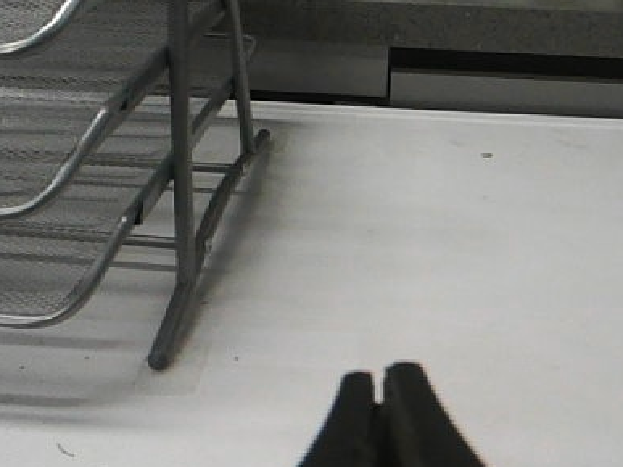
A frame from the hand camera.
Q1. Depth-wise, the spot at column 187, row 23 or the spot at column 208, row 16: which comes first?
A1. the spot at column 187, row 23

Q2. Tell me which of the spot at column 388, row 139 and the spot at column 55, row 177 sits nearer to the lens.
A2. the spot at column 55, row 177

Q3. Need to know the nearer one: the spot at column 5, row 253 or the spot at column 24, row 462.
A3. the spot at column 24, row 462

